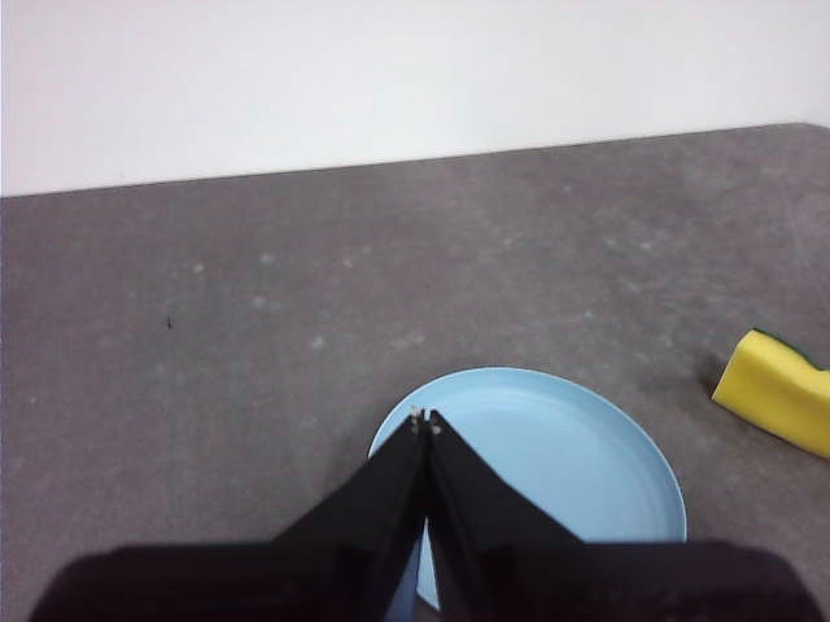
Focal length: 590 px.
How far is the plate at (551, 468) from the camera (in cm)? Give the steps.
True size ≈ 19.4 cm
Edges: (409, 394), (683, 502)
Apparent size = √((683 − 409)² + (502 − 394)²) = 295 px
Distance = focal length × true size / apparent size = 590 × 19.4 / 295 = 38.8 cm
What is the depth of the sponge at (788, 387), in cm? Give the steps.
True size ≈ 6.5 cm
Edges: (766, 430), (806, 356)
Apparent size = √((806 − 766)² + (430 − 356)²) = 84 px
Distance = focal length × true size / apparent size = 590 × 6.5 / 84 = 45.7 cm
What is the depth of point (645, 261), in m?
0.65
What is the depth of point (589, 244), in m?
0.67
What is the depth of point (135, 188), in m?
0.70
